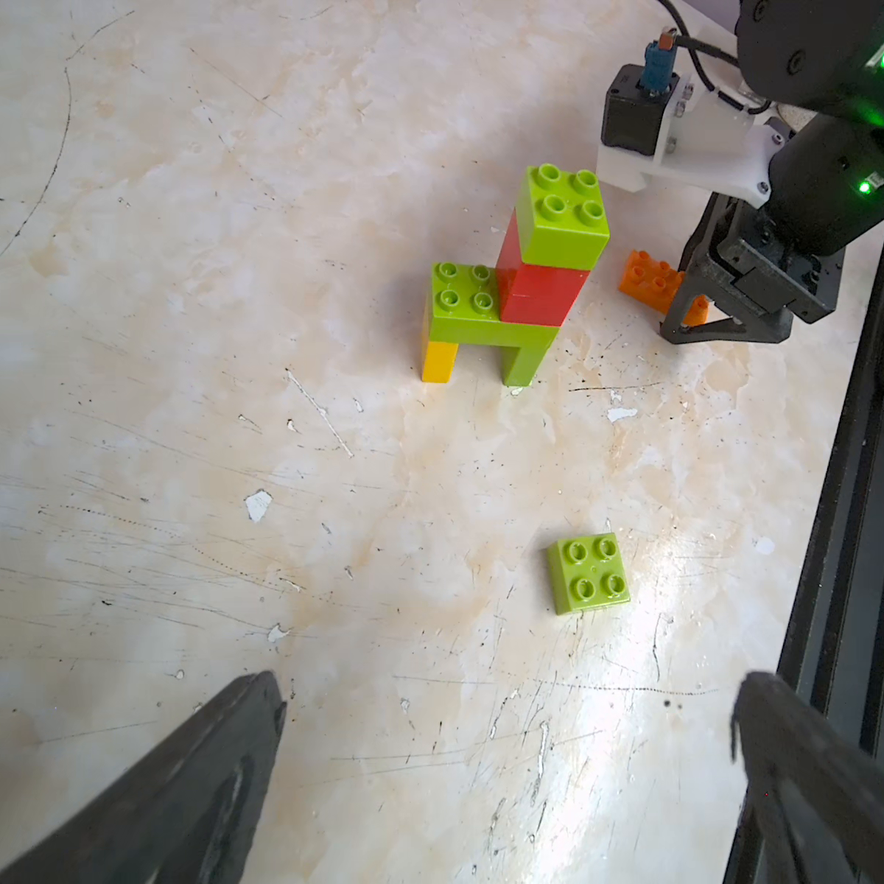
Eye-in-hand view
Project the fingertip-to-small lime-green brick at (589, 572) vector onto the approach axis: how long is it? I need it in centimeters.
11.8

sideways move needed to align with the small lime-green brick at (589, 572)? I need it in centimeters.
right: 4.4

